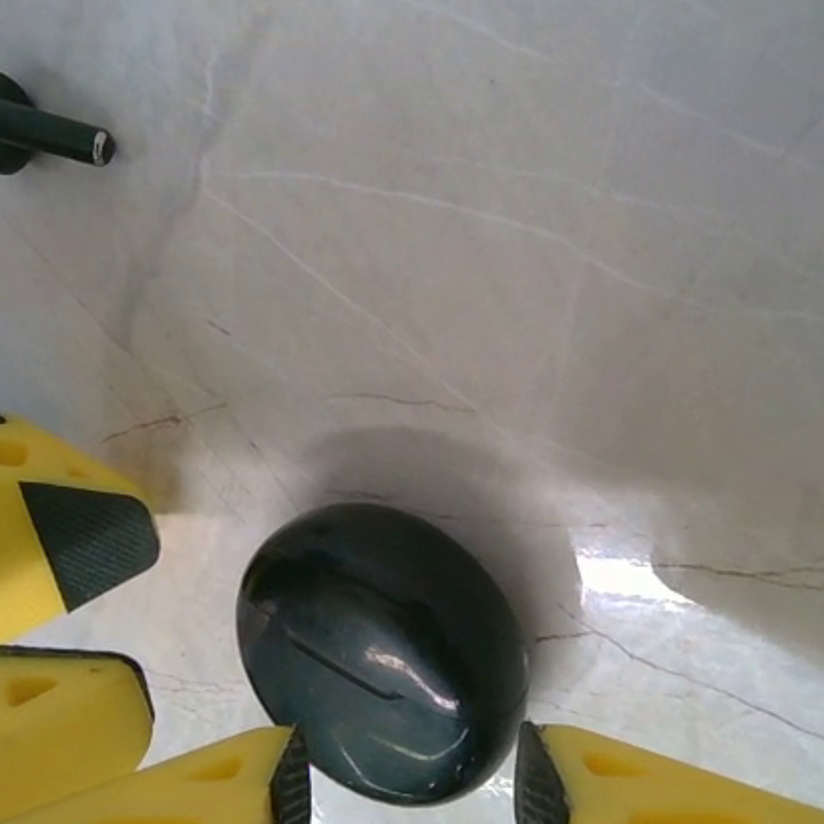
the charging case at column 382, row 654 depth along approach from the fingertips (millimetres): 20
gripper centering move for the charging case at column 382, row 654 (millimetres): left 4; up 0
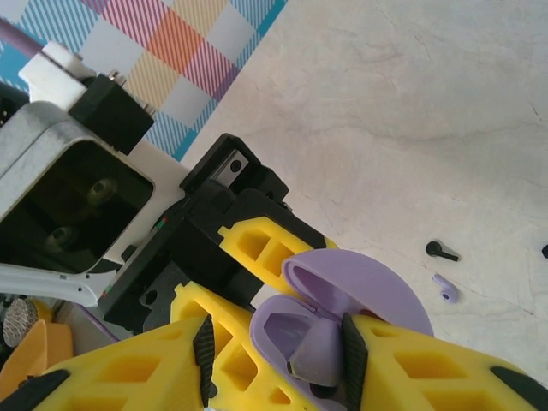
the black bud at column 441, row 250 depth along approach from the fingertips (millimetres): 231
